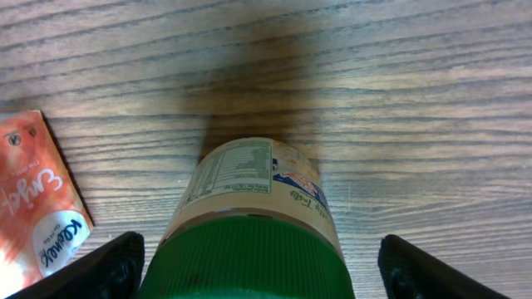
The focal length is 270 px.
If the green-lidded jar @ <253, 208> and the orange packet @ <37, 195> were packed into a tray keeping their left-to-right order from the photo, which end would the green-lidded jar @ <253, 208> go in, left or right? right
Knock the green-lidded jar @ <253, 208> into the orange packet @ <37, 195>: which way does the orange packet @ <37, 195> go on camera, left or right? left
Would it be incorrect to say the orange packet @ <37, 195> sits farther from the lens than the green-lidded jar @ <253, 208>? no
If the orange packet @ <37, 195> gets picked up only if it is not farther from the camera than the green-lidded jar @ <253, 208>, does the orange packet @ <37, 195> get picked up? no
